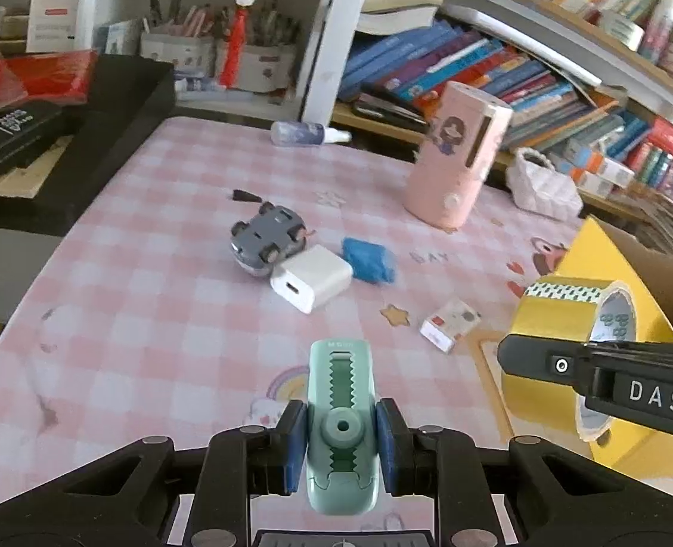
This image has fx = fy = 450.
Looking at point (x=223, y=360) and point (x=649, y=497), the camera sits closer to point (x=649, y=497).
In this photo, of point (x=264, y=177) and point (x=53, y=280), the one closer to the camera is point (x=53, y=280).
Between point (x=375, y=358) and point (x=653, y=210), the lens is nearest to point (x=375, y=358).
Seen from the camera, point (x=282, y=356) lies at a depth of 30.1 cm.
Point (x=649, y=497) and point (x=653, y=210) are 92.1 cm apart.
